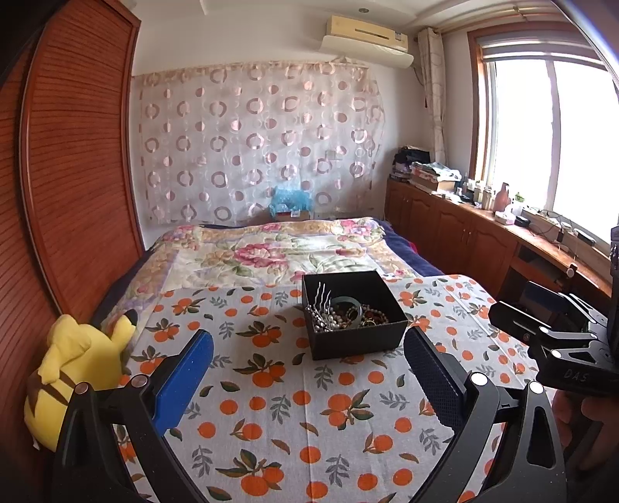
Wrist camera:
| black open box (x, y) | (353, 340) |
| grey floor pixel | not in this picture |
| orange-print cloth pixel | (294, 406) |
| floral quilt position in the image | (278, 252) |
